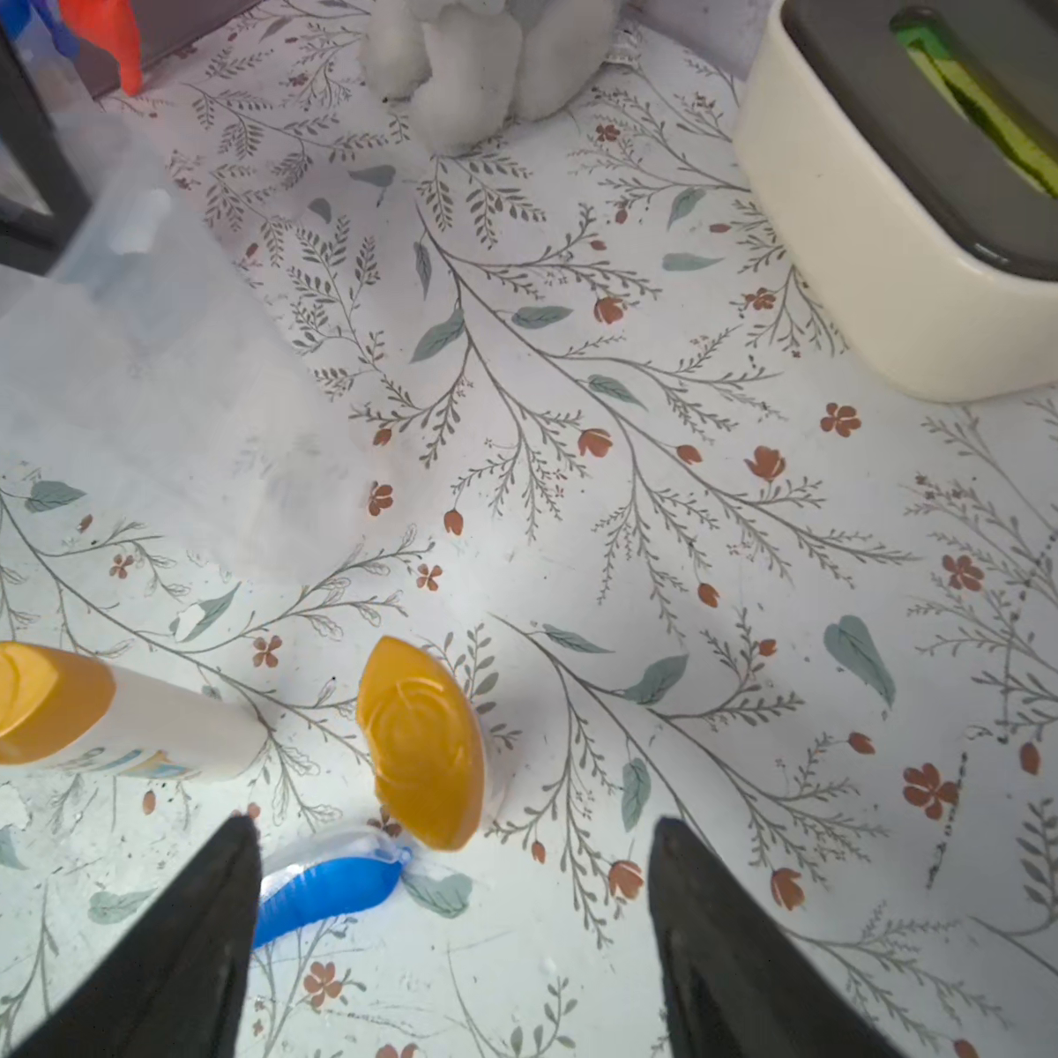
From where the picture was taken, the blue toothbrush is about 20.4 cm away.
Measured across, the orange cap comes to 2.3 cm.
